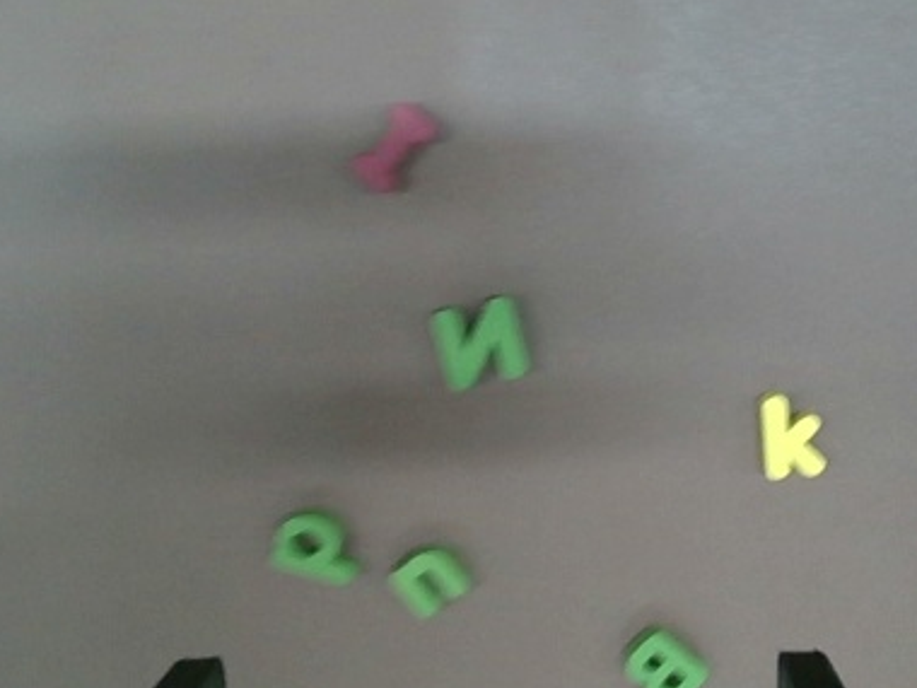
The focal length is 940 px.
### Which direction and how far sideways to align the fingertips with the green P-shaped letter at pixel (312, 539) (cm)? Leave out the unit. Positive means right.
-8.9

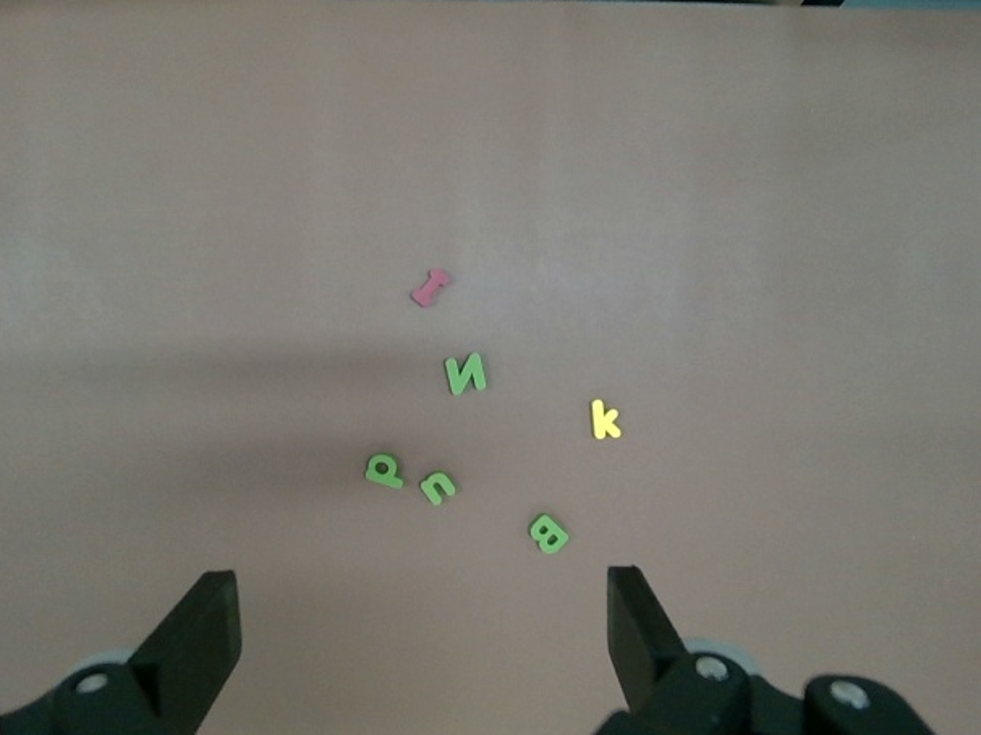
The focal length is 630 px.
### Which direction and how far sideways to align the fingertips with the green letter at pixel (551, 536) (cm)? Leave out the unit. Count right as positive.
8.6

